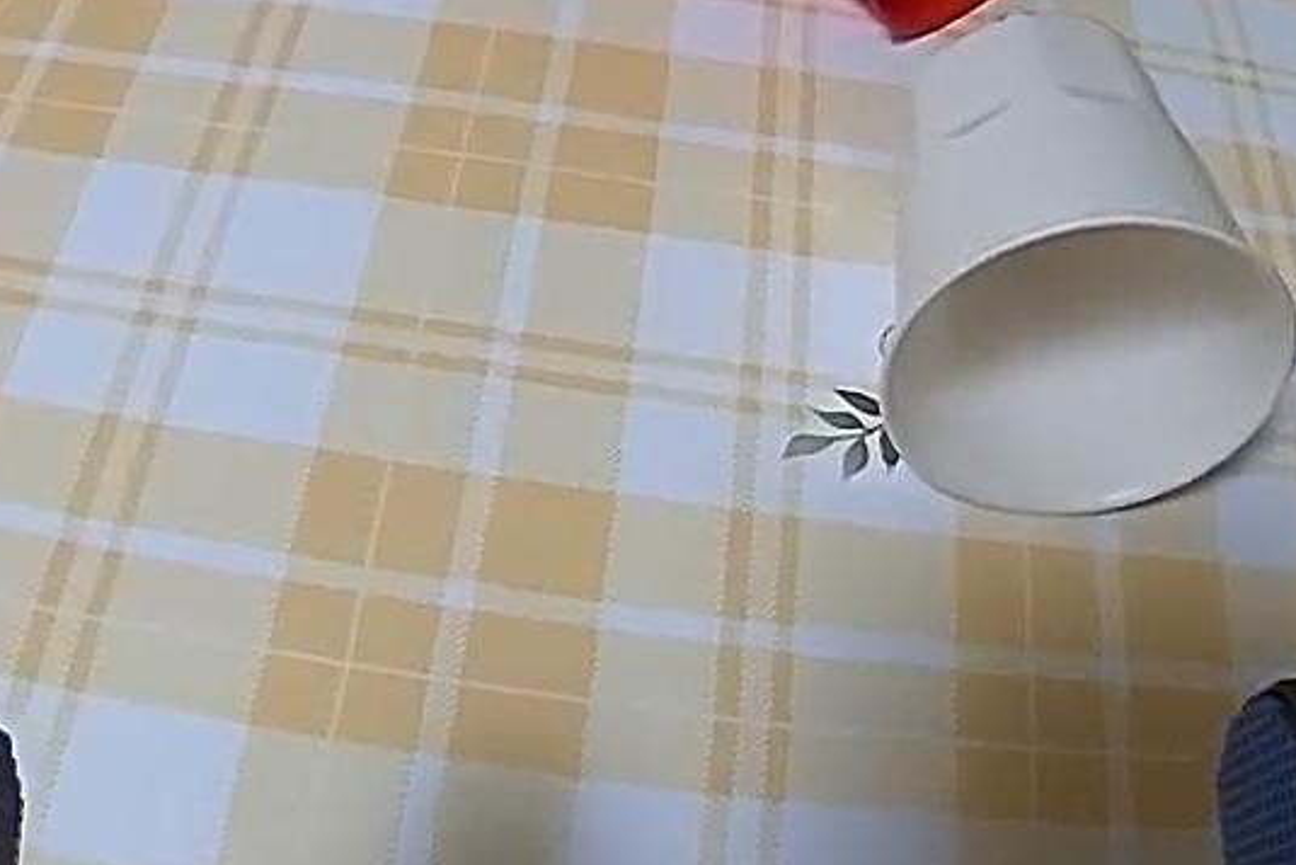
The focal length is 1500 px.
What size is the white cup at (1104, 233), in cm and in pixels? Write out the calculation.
True span ≈ 7.9 cm
Endpoints: (1074, 512), (1125, 42)
Apparent span = √((1125 − 1074)² + (512 − 42)²) = 473 px
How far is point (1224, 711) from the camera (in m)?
0.22
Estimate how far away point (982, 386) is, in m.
0.23
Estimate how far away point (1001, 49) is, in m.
0.24
